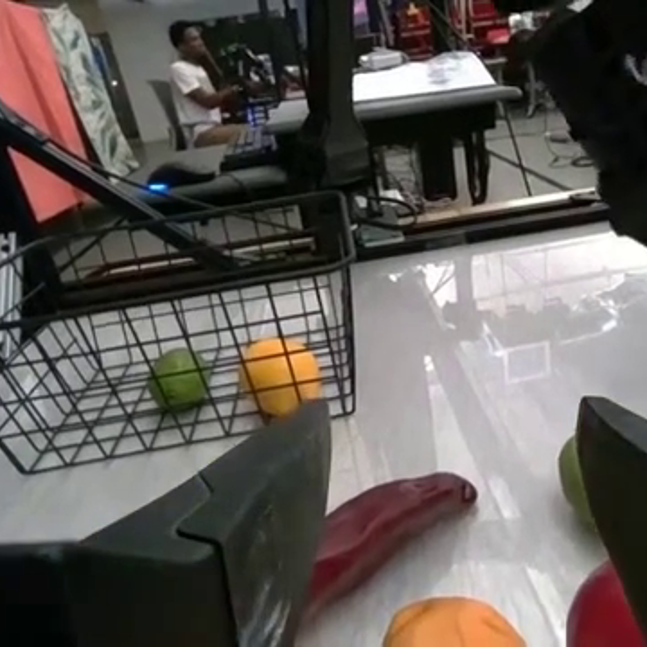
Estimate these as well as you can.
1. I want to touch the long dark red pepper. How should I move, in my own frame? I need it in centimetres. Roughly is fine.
left 2 cm; down 13 cm; forward 14 cm
